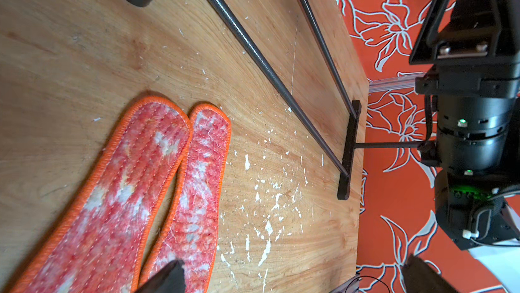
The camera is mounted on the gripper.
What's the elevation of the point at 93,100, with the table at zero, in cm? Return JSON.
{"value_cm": 0}

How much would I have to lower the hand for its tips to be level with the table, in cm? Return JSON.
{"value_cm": 16}

